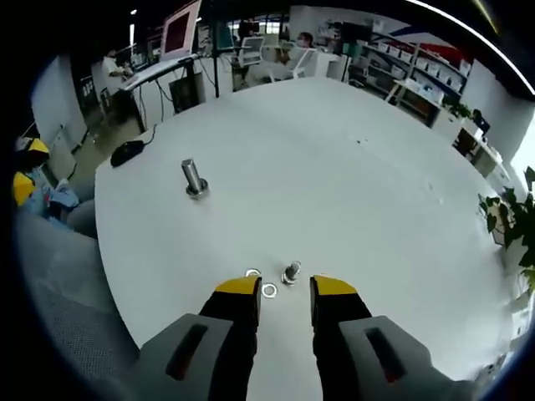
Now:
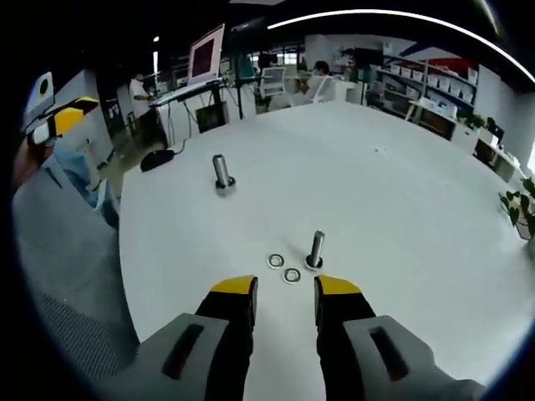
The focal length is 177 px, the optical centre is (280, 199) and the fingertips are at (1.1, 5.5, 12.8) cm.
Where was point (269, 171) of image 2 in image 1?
[244, 168]
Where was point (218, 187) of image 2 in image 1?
[190, 192]
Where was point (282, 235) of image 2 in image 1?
[258, 246]
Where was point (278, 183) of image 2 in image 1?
[253, 184]
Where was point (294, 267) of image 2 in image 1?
[272, 282]
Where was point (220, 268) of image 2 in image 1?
[201, 278]
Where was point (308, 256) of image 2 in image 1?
[287, 270]
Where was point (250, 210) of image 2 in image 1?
[225, 217]
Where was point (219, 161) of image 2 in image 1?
[189, 167]
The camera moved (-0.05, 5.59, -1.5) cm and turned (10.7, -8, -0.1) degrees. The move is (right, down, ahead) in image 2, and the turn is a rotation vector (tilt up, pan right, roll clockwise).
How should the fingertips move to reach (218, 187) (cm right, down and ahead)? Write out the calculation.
Same point in image 1: (190, 192)
Lens distortion: small
Corrected for the turn = (190, 192) rotated by (-10.7, 8, 0.1) degrees = (219, 225)
Disparity in y = 225 - 187 = 38 px
Pixels from centre = 225 - 199 = 26 px
Depth = (focal length * move down - pixels from centre * move ahead) / disparity = (177 * 5.59 - 26 * (-1.5)) / 38 = (989.43 - (-39)) / 38 = 1028.43 / 38 = 27.1 cm
Right of the camera ~ -9.9 cm
Down from the camera ~ -1.8 cm
From the fingertips = (right, down, depth) - fingertips = (-9.9, -1.8, 27.1) - (1.1, 5.5, 12.8) = (-11.0, -7.3, 14.3) cm
Between the fingers? no
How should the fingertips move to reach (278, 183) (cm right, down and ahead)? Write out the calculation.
Same point in image 1: (253, 184)
Lens distortion: small
Corrected for the turn = (253, 184) rotated by (-10.7, 8, 0.1) degrees = (278, 217)
Disparity in y = 217 - 183 = 34 px
Pixels from centre = 217 - 199 = 18 px
Depth = (focal length * move down - pixels from centre * move ahead) / disparity = (177 * 5.59 - 18 * (-1.5)) / 34 = (989.43 - (-27)) / 34 = 1016.43 / 34 = 29.9 cm
Right of the camera = (x - centre x) * depth / focal length = (278 - 280) * 29.9 / 177 = -0.3 cm
Down from the camera = (y - centre y) * depth / focal length = (183 - 199) * 29.9 / 177 = -2.7 cm
From the fingertips = (right, down, depth) - fingertips = (-0.3, -2.7, 29.9) - (1.1, 5.5, 12.8) = (-1.4, -8.2, 17.1) cm
Between the fingers? no
